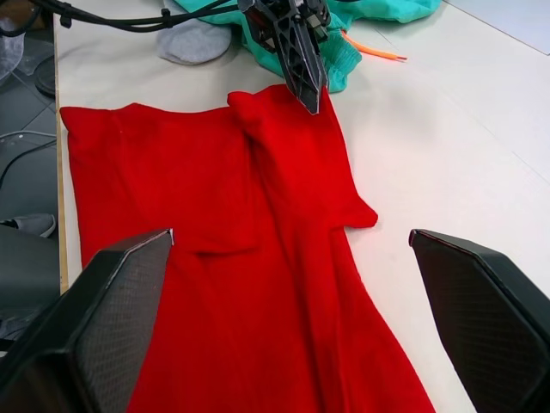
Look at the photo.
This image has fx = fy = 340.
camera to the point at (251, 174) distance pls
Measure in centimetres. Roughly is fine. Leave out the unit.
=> 26
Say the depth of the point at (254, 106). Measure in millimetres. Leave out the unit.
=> 279
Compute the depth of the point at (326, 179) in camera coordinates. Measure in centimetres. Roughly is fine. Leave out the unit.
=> 27
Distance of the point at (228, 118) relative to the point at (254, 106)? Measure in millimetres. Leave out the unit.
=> 34
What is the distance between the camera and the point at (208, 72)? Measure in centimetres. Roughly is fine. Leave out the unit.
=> 36
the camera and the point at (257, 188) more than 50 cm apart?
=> no
